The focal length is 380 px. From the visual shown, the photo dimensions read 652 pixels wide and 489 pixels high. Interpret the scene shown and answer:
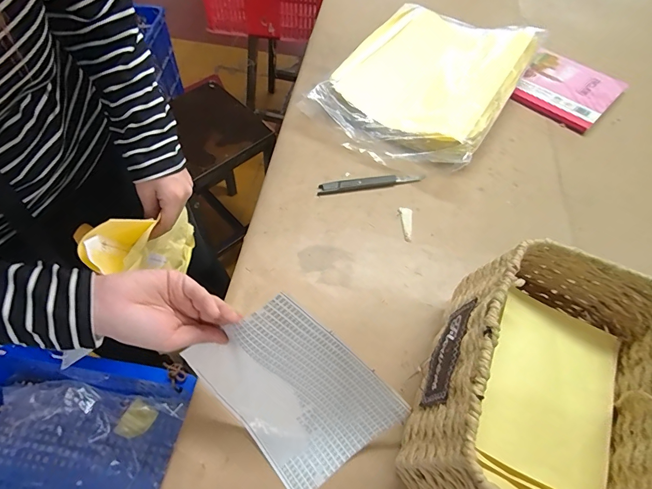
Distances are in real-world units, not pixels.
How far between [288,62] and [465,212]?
60.75 inches

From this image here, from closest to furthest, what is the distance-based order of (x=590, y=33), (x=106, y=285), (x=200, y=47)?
(x=106, y=285) → (x=590, y=33) → (x=200, y=47)

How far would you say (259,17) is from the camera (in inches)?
44.03

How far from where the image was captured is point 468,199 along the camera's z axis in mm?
610

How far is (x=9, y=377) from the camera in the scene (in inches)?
23.87

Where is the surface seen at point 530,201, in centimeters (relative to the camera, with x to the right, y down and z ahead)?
(31.0, -6.5, 61.7)

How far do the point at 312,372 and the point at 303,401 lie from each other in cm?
4.4

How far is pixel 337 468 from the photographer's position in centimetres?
40.6

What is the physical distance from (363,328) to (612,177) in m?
0.46

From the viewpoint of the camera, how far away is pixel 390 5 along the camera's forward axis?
89.2 centimetres

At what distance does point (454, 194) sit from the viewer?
614mm

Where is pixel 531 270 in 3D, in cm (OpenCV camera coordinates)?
(21.4, 2.8, 42.2)

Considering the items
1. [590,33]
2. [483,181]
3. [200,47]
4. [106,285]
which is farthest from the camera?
[200,47]

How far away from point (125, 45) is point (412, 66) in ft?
1.74

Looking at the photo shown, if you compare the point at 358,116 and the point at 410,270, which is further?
the point at 358,116

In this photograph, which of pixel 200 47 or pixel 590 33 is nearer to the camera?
pixel 590 33

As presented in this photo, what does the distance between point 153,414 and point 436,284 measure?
503 mm

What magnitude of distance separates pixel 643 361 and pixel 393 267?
26.8 cm

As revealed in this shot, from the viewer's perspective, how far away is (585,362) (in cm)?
38.3

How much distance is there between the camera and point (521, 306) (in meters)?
0.39

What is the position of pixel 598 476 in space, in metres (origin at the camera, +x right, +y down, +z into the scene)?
(0.222, 0.191, 0.335)

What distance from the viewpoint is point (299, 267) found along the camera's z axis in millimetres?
527

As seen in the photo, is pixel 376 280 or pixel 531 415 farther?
pixel 376 280
